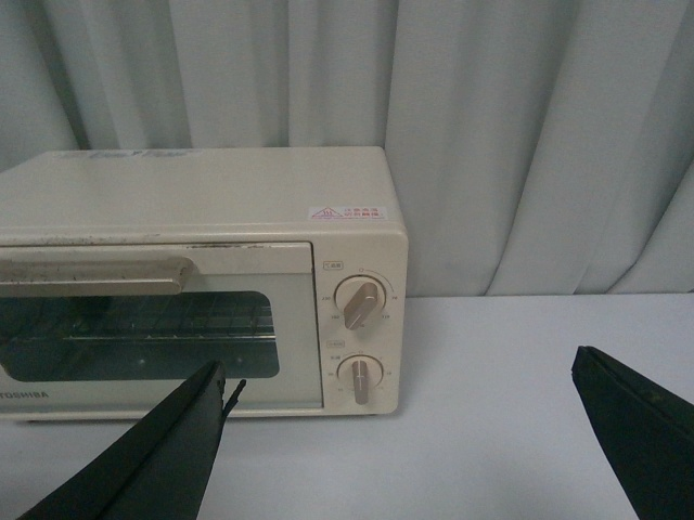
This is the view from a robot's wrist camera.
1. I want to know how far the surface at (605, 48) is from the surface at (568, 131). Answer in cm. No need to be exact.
7 centimeters
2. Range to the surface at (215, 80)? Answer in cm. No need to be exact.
41 centimeters
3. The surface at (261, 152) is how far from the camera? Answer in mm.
435 millimeters
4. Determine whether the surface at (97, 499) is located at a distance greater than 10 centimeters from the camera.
no
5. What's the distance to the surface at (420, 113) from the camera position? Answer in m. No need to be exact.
0.42 meters
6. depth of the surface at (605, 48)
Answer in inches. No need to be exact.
15 inches
